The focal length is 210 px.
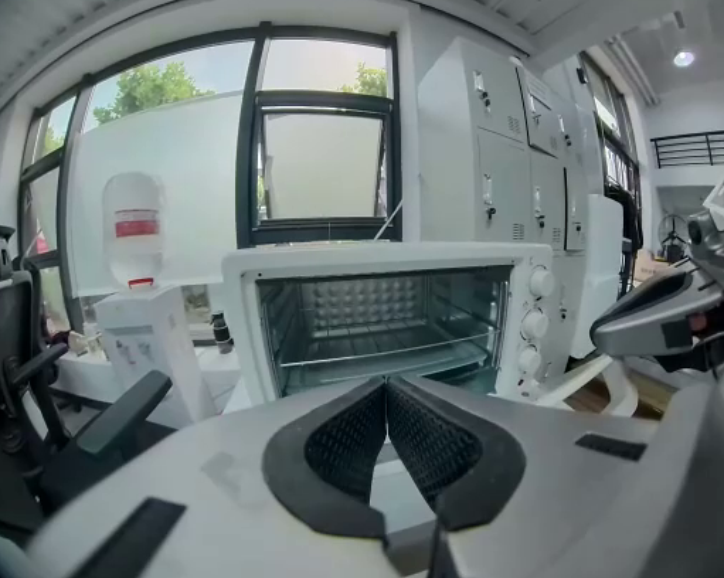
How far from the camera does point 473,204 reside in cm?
62.8

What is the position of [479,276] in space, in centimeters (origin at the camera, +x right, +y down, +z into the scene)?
(19.1, -1.8, 31.7)

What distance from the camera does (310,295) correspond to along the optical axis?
1.488ft

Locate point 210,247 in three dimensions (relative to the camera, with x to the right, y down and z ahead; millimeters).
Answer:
(-905, -234, 1131)

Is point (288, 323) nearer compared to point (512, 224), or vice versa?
point (288, 323)

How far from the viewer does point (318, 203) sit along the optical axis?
130.5 centimetres

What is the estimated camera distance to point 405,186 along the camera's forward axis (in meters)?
1.145

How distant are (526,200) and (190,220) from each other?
1717 millimetres

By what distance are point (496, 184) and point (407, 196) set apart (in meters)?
0.580

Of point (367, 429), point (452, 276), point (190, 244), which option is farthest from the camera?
point (190, 244)

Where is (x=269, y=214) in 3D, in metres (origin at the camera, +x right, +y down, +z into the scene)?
(-0.592, -0.465, 1.270)

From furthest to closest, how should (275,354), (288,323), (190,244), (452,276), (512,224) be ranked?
1. (190,244)
2. (512,224)
3. (452,276)
4. (288,323)
5. (275,354)

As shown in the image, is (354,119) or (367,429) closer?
(367,429)

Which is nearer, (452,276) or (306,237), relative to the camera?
(452,276)

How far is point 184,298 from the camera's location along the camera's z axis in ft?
4.247

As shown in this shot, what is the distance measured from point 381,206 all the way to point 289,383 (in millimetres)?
1293

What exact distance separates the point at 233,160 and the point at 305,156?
43.9cm

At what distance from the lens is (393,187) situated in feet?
3.976

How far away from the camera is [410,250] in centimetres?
20.6

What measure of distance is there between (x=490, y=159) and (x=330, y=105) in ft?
3.444

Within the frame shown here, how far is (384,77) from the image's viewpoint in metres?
1.088

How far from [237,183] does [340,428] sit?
133.0cm

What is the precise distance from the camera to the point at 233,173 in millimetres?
1044
